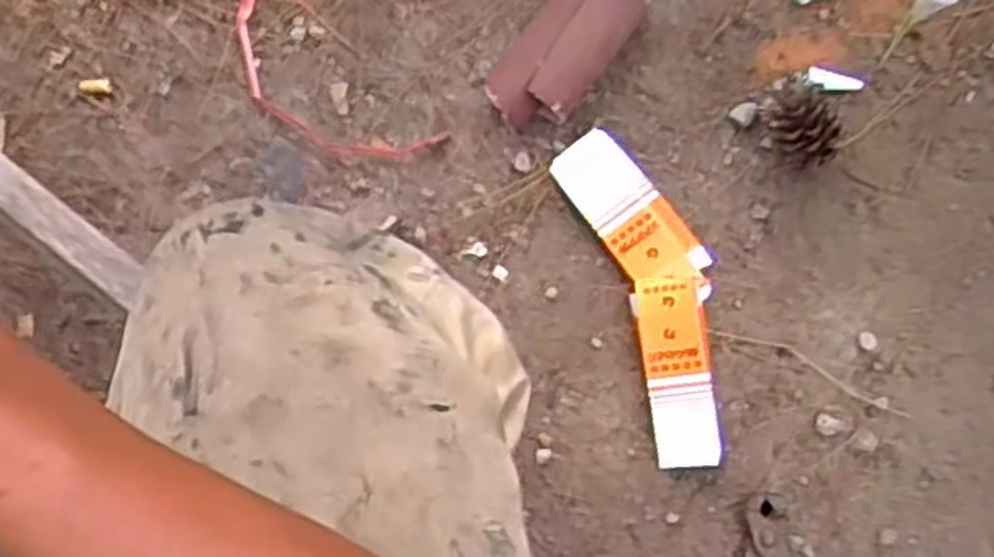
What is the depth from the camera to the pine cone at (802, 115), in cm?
65.6
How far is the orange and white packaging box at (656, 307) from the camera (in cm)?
67.8
